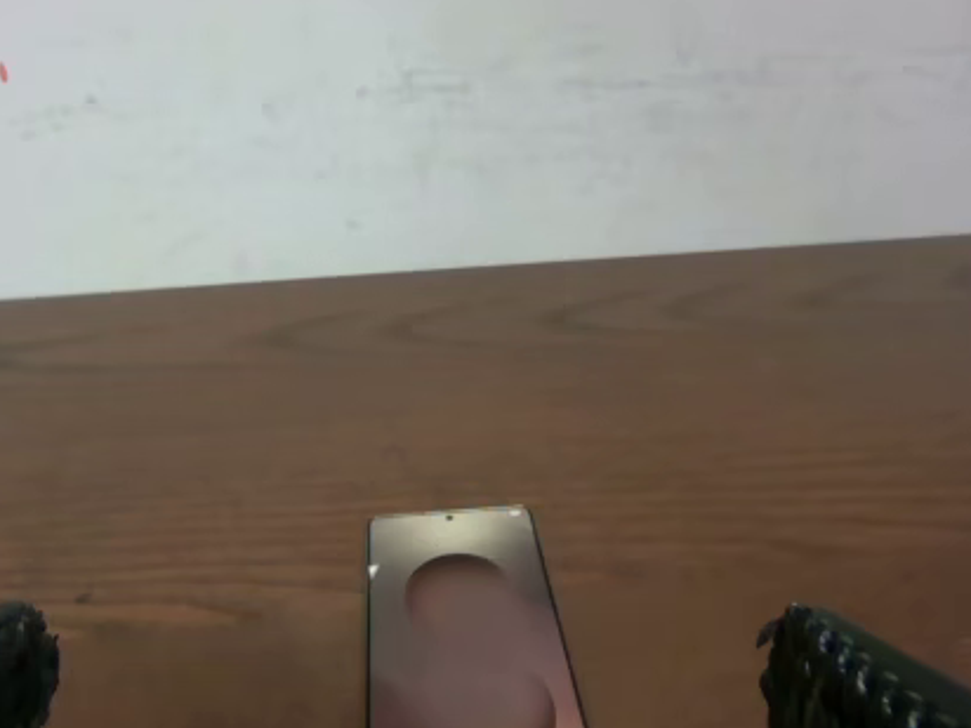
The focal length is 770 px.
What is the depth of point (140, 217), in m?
0.575
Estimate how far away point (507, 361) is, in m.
0.496
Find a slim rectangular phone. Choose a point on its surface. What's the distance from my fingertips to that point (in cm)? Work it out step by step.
Where the fingertips would meet: at (411, 648), depth ≈ 9.5 cm
Slim rectangular phone: at (472, 698), depth ≈ 27.1 cm
Forward = object depth - fingertip depth = 27.1 - 9.5 = 17.6 cm
Right of the fingertips ≈ 2.0 cm
Down from the fingertips ≈ 8.0 cm
Total distance = √(forward² + right² + down²) = √(17.6² + 2.0² + 8.0²) = 19.4 cm
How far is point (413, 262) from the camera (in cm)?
62.3
